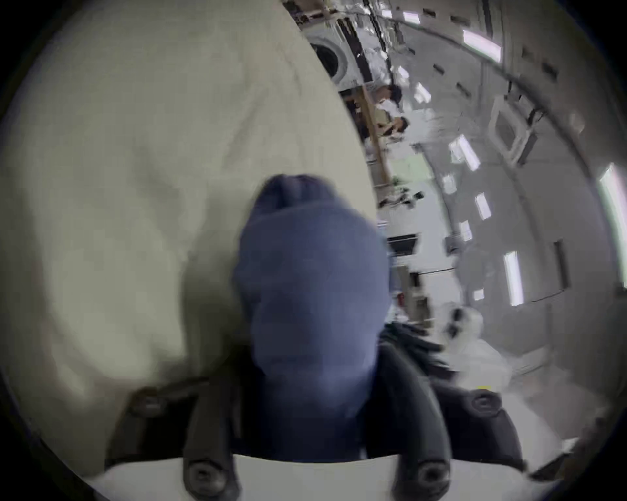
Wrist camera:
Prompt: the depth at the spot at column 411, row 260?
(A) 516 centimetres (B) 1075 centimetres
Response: A

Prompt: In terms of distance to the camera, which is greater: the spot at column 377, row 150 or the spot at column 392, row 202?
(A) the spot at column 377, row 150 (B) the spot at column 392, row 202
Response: B

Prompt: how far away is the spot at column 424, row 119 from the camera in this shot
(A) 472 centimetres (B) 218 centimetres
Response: A

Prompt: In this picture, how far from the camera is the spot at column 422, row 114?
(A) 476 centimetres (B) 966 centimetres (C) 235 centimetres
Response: A

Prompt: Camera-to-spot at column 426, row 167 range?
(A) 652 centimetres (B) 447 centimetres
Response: B

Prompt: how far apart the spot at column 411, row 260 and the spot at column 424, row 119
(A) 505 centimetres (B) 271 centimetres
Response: A

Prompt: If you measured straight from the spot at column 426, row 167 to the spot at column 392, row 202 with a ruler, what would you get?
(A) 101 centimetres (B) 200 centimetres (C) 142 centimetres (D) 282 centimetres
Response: B

